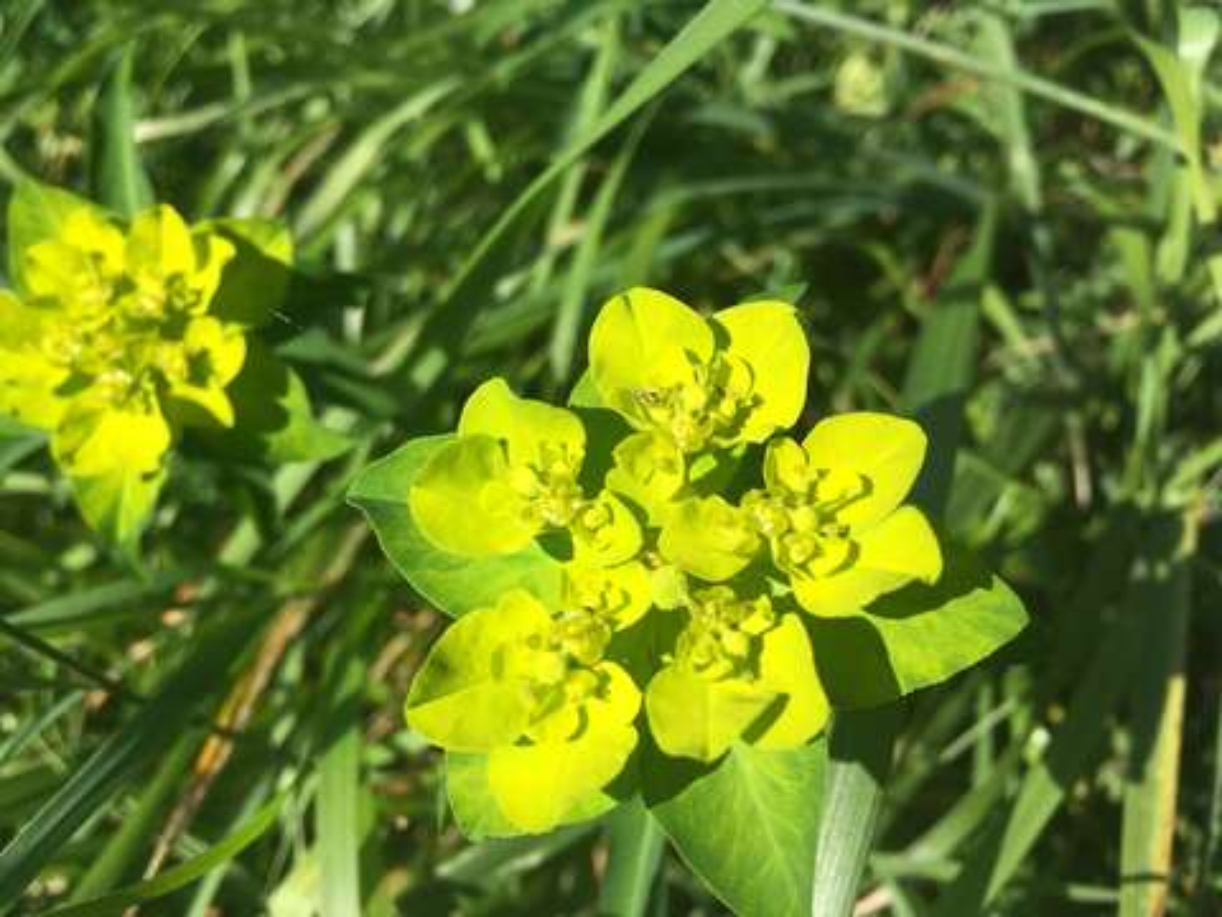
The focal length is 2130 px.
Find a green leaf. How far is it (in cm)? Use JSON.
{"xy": [917, 635], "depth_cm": 20.3}
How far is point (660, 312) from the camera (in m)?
0.201
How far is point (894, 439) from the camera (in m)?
0.198
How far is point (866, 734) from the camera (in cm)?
22.4
